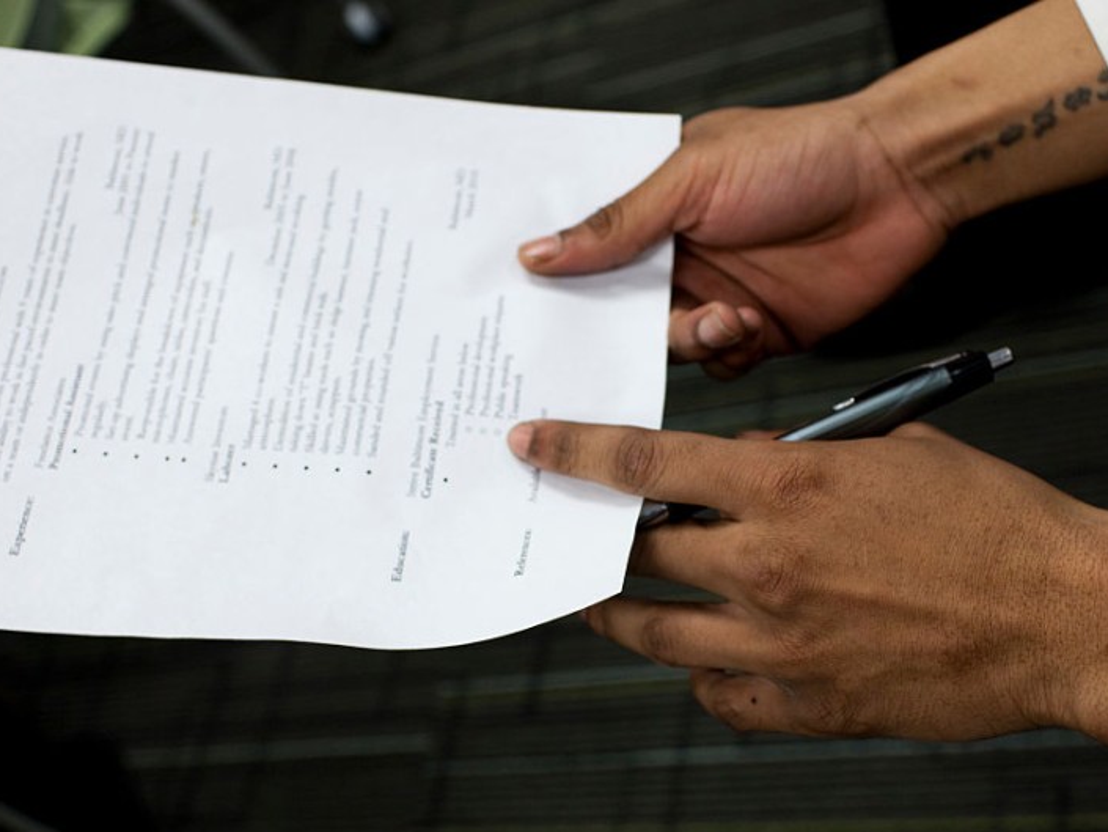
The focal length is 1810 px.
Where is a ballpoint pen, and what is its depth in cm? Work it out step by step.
Position in the image: (876, 411)
Endpoints: (637, 524), (1011, 351)
Apparent span = sqrt((1011 - 637)**2 + (524 - 351)**2) = 412 px
Actual span ~ 13.3 cm
Depth = focal length * actual span / apparent span = 1810 * 13.3 / 412 = 58.4 cm
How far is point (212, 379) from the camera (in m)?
0.577
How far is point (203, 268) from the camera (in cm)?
59.4
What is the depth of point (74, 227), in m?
0.591
